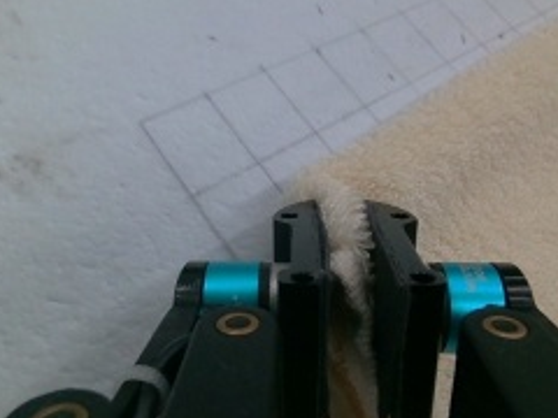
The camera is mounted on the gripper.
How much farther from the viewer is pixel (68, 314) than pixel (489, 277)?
0.020 meters.
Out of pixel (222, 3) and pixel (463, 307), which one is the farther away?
Pixel (222, 3).
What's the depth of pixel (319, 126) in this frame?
0.140 meters.
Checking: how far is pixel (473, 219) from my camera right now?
0.124 meters.
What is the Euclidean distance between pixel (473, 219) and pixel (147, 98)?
0.088 meters.
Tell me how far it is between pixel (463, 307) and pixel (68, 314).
0.076 meters.
